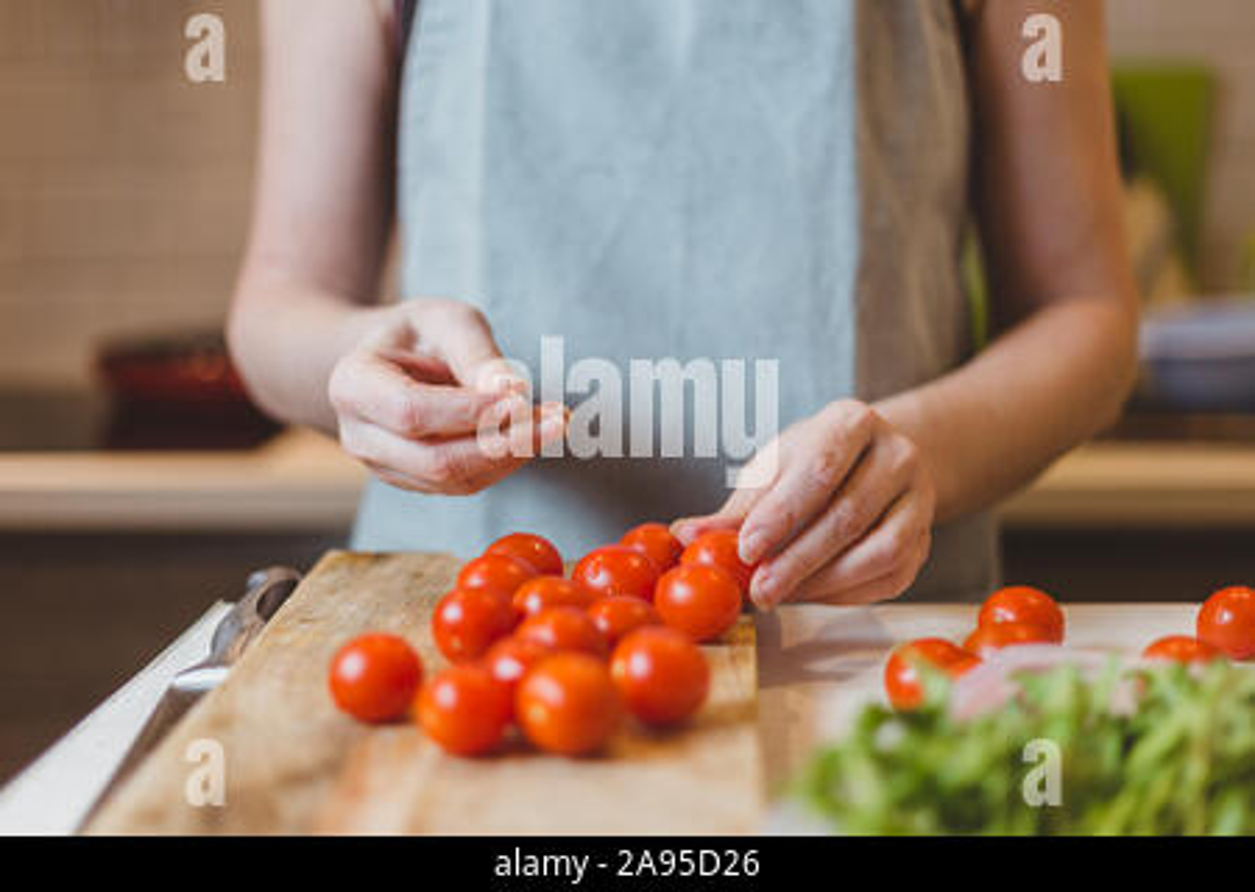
Question: Verify: the point at column 545, row 9 has smaller depth from the camera than the red cherry tomato located at column 567, row 703. (Y/N)
Answer: N

Question: Estimate, in the real 3D scene, the distance from the point at column 776, row 73 to the red cherry tomato located at column 567, row 703. Use centimetres. A rough figure will do.
Answer: 31 centimeters

Question: What is the distance between the camera and the point at column 726, row 45? Use centimetres. A rough figure will do.
Answer: 77 centimeters

Question: Tell me: the point at column 776, row 73 or the point at column 1253, row 628, which is nearer the camera?
Answer: the point at column 1253, row 628

